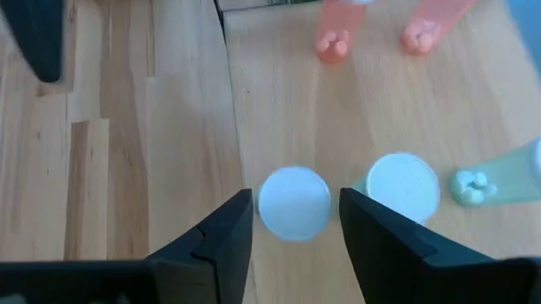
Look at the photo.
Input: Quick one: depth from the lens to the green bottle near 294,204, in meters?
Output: approx. 0.101 m
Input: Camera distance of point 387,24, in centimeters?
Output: approx. 19.8 cm
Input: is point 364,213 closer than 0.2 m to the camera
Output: yes
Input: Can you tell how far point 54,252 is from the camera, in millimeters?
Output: approx. 298 mm
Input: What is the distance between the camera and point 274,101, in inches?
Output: approx. 7.1 in
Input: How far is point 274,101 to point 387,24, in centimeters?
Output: approx. 9.9 cm
